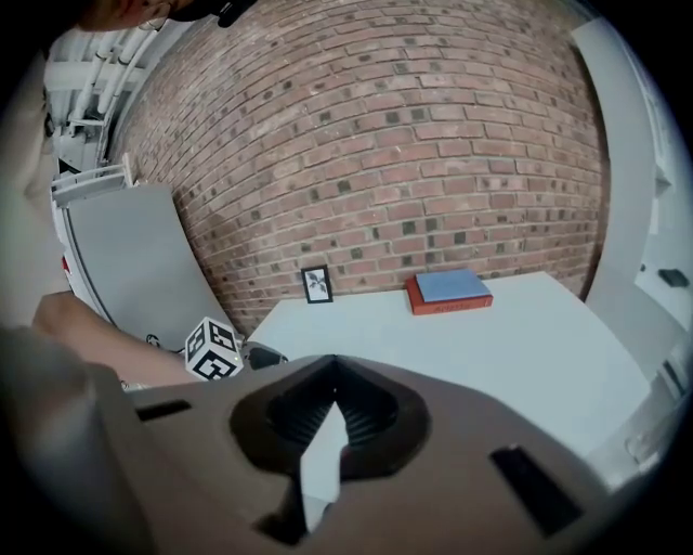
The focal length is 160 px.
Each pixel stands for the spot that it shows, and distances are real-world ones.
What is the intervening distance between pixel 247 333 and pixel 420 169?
48.15 inches

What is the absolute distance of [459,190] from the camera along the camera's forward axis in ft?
1.37

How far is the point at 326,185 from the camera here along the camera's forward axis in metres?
0.49

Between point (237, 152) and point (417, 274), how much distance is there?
0.82 metres

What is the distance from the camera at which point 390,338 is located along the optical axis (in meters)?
0.42

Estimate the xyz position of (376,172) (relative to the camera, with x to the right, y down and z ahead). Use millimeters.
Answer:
(108, -319, 448)

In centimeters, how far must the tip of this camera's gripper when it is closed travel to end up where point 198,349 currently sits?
20.7

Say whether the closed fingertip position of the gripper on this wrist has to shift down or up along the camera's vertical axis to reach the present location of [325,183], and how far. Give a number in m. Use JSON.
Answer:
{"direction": "up", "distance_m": 0.355}

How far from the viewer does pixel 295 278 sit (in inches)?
26.93

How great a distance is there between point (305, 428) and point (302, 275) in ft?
1.96

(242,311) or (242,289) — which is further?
(242,311)

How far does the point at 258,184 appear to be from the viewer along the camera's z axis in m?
0.52

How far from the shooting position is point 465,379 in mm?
255

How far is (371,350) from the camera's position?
0.40 meters

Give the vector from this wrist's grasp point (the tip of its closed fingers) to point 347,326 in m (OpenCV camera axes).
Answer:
(0.026, 0.105, 0.398)

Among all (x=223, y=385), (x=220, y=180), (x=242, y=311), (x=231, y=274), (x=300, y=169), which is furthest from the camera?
(x=242, y=311)

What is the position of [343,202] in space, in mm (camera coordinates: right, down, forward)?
(10, -244, 509)

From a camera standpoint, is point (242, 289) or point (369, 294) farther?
point (242, 289)

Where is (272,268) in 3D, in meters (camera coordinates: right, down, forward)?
(-0.298, -0.037, 0.684)

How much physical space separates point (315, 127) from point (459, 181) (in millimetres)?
481

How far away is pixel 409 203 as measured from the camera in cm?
47.2

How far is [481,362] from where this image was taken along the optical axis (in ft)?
0.89

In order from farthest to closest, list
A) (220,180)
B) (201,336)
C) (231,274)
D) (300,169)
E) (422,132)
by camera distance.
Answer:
(231,274) → (220,180) → (300,169) → (422,132) → (201,336)

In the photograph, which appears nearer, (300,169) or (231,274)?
(300,169)

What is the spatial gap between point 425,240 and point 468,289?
0.701 ft

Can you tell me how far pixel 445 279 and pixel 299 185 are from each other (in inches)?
23.14

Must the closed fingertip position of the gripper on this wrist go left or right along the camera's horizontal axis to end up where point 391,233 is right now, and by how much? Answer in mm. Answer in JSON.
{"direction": "right", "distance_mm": 177}
